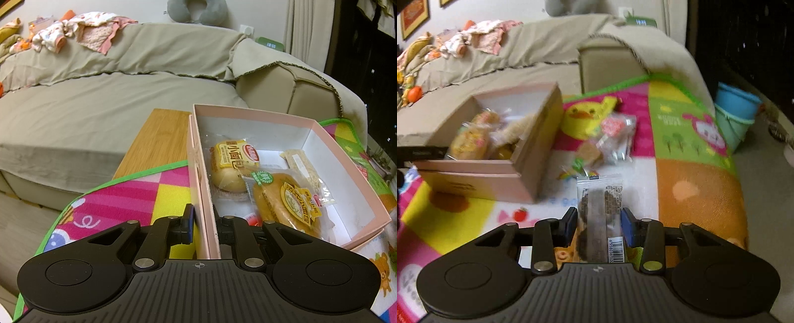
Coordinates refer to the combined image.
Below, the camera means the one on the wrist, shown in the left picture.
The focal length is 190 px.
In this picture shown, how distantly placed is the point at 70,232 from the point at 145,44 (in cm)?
91.6

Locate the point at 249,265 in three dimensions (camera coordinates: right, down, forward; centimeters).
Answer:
(1.8, 3.6, 5.8)

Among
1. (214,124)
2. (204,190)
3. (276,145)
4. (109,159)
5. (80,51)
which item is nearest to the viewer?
(204,190)

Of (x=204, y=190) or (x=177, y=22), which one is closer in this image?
(x=204, y=190)

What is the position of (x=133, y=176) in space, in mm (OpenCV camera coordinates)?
(-79, 14, 213)

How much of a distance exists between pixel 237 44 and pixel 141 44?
46.8 centimetres

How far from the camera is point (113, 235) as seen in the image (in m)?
0.078

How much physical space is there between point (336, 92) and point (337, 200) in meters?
0.274

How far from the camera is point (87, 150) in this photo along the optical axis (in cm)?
39.8

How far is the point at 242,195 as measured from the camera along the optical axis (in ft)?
0.623

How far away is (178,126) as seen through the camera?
326 millimetres

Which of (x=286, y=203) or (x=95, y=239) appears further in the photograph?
(x=286, y=203)

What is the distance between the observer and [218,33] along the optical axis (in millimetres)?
741

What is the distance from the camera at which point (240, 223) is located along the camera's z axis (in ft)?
0.298

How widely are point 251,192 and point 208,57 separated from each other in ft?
2.783

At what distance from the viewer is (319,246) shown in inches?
2.45

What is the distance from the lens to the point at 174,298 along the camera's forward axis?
43 millimetres
